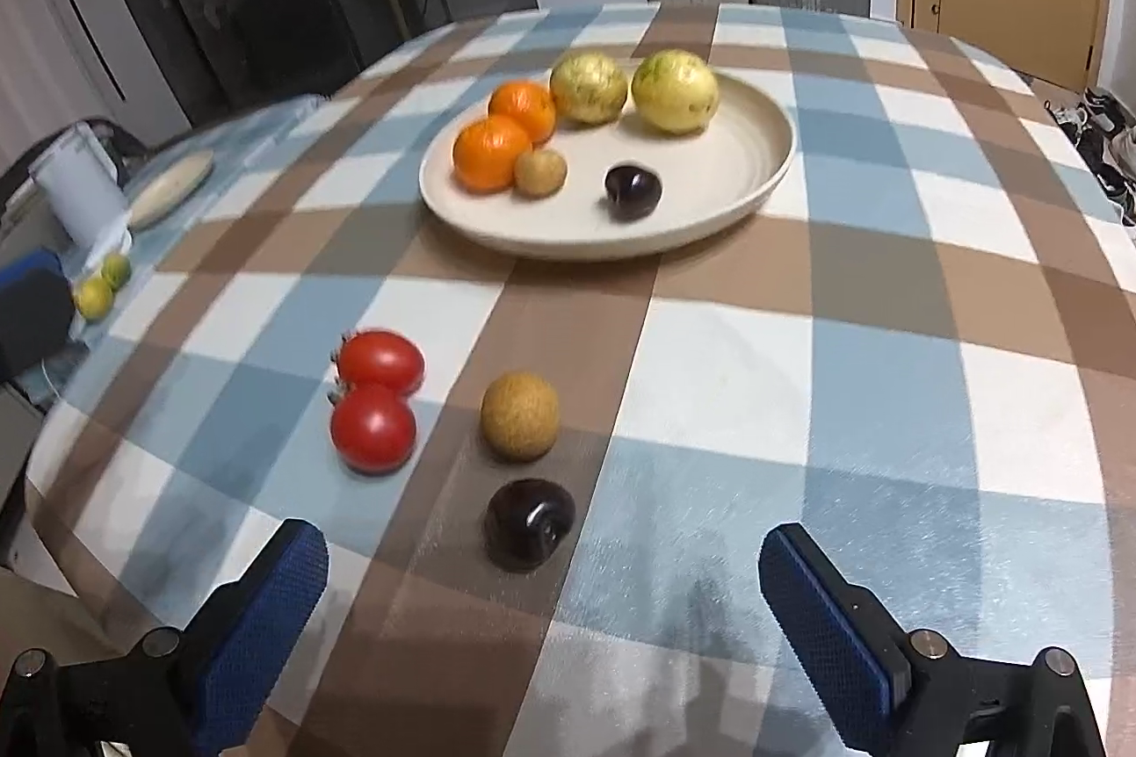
If an object sitting exactly at the photo's centre swapped places with the red tomato at (372,423), which way would the red tomato at (372,423) move, left or right? Answer in JSON. -> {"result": "right"}
Turn this picture through a half turn: is the cream plate at (187,173) then on the right or left of it? Answer in JSON. -> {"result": "right"}
Ignoring the half of the frame that the cream plate at (187,173) is missing from, which half remains to look at, left or right? Answer in JSON. -> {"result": "left"}
